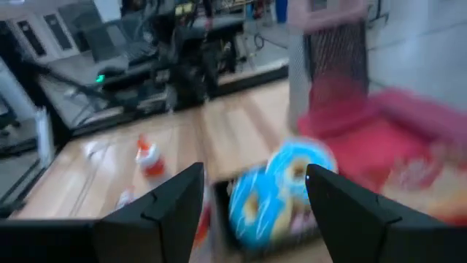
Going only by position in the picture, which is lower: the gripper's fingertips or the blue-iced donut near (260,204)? The blue-iced donut near (260,204)
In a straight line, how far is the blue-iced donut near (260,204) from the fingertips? Approx. 155 millimetres
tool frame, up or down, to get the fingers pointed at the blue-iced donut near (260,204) Down
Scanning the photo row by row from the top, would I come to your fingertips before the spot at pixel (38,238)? Yes
